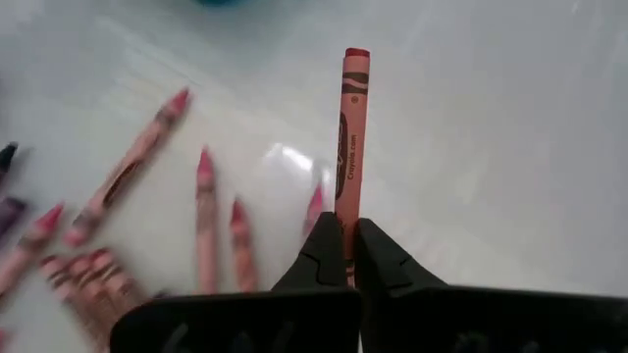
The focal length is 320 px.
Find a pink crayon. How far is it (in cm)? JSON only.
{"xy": [155, 132], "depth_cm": 16.6}
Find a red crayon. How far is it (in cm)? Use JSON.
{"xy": [356, 64], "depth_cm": 9.8}
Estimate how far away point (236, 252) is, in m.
0.16
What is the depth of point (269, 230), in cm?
16.2
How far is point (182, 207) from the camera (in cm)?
16.2
